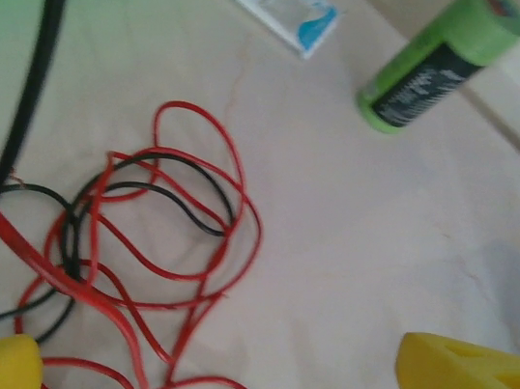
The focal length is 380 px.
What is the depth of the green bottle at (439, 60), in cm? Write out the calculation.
Physical size ≈ 4.7 cm
Endpoints: (416, 36), (462, 84)
Size in the image = √((462 − 416)² + (84 − 36)²) = 66 px
Distance = focal length × physical size ÷ size in the image = 380 × 4.7 ÷ 66 = 27.1 cm
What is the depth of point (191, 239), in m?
0.22
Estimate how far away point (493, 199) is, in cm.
34.2
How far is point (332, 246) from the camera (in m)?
0.25
